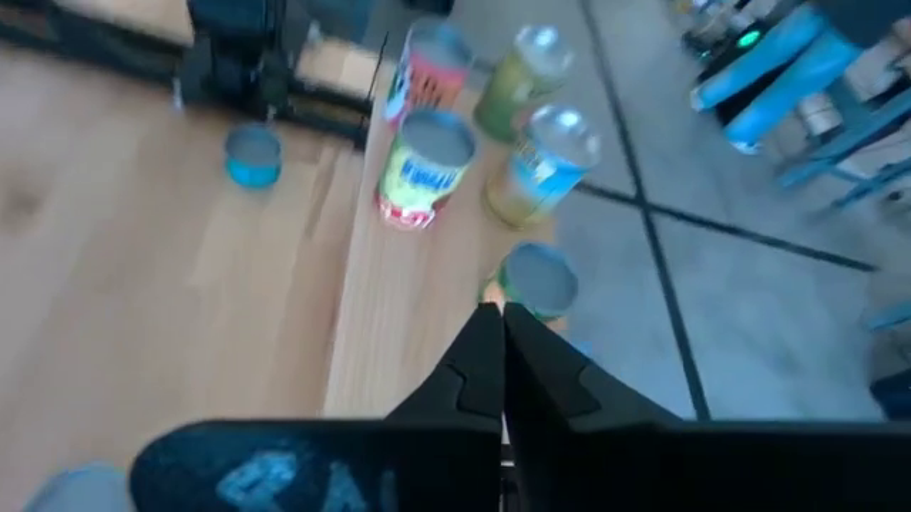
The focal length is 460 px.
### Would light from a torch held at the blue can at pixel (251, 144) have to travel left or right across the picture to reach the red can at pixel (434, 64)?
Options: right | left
right

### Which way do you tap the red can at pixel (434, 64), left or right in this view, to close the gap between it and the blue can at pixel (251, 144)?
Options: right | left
left

